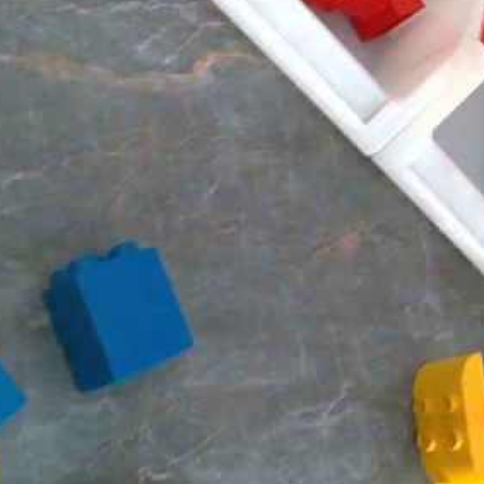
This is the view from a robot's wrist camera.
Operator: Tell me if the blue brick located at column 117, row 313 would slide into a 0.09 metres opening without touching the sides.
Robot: Yes
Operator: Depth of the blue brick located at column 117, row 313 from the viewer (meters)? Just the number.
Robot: 0.221
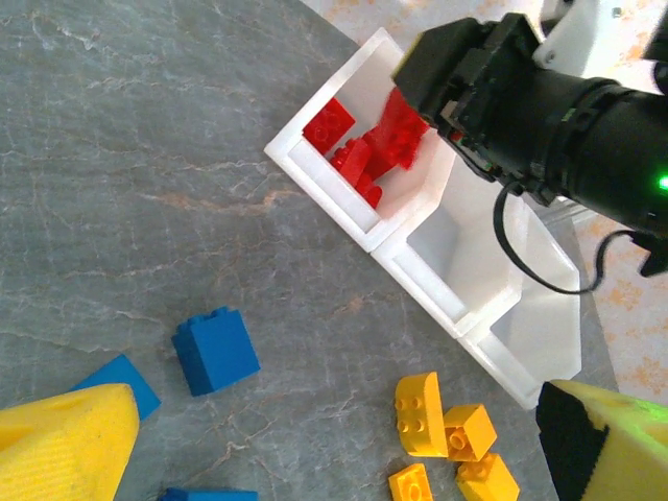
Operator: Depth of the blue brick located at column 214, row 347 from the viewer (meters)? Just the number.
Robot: 0.229
